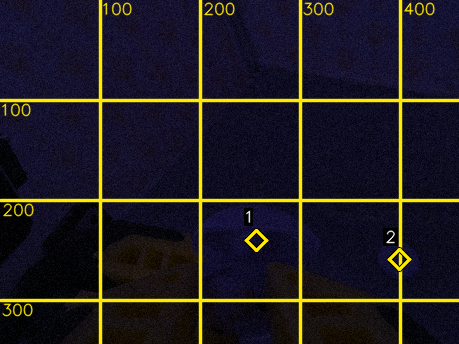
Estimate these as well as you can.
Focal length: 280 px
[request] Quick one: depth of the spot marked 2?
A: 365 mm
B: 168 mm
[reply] A
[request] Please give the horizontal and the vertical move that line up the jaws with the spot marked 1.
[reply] Right by 8 mm; up by 4 mm
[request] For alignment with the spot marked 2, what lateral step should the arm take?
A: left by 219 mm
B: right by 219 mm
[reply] B
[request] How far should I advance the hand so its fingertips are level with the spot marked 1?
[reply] 12 mm
